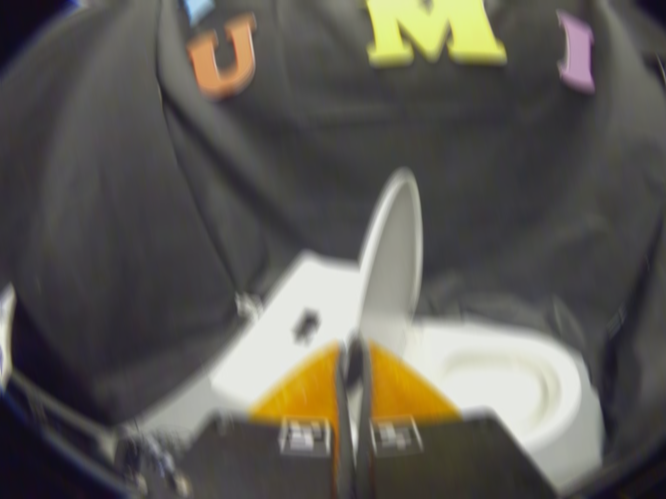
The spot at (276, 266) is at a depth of 1443 millimeters.
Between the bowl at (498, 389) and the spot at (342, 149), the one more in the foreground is the bowl at (498, 389).
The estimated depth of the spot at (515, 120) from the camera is 570 millimeters.
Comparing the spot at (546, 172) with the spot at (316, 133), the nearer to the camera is the spot at (546, 172).
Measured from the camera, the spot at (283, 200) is 1110 millimeters away.
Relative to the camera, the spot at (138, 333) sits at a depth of 946 millimeters.
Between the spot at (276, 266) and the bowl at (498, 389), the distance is 1235 millimeters.
